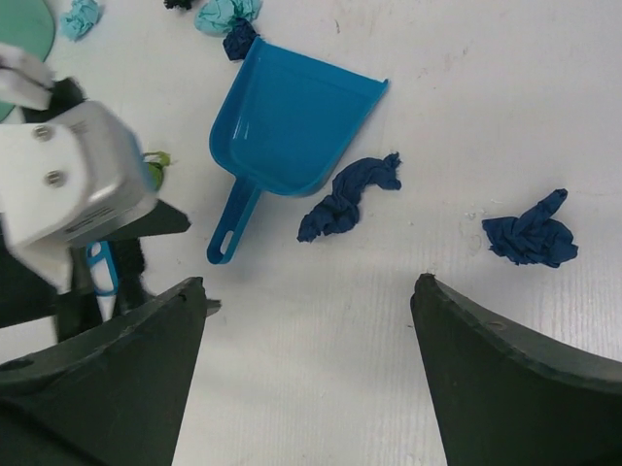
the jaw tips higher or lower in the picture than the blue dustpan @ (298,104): lower
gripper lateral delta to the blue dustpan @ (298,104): 0.007 m left
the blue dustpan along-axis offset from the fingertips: 0.218 m
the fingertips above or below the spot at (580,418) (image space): above
